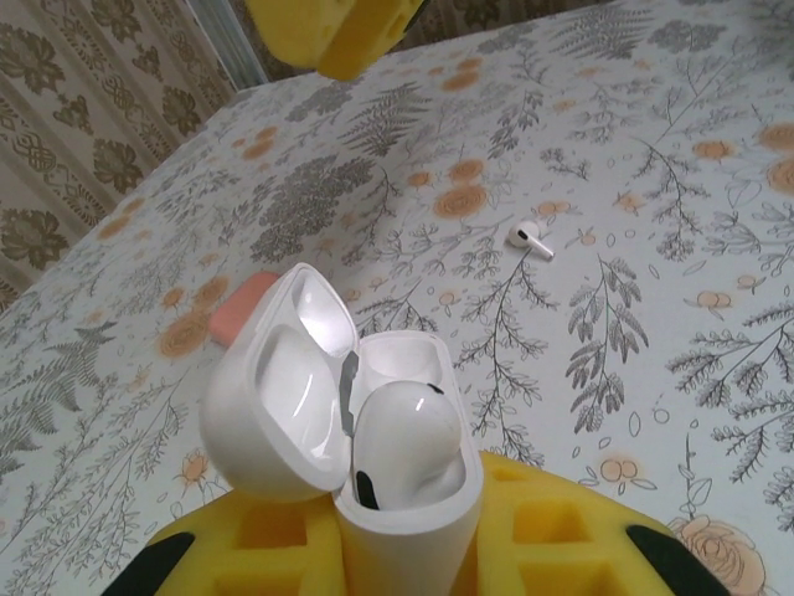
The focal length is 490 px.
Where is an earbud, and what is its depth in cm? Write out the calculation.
Pixel: (406, 437)
Opposite edges: (353, 448), (459, 442)
Size in pixels = √((459 − 353)² + (448 − 442)²) = 106 px
Real size ≈ 1.5 cm
Depth = focal length × real size ÷ size in pixels = 490 × 1.5 ÷ 106 = 6.9 cm
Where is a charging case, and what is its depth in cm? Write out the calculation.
Pixel: (293, 381)
Opposite edges: (225, 353), (476, 518)
Size in pixels = √((476 − 225)² + (518 − 353)²) = 300 px
Real size ≈ 3.9 cm
Depth = focal length × real size ÷ size in pixels = 490 × 3.9 ÷ 300 = 6.4 cm
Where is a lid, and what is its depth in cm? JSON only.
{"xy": [254, 422], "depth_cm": 5.4}
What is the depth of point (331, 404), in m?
0.07
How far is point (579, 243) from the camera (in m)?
0.28
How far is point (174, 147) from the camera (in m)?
0.70
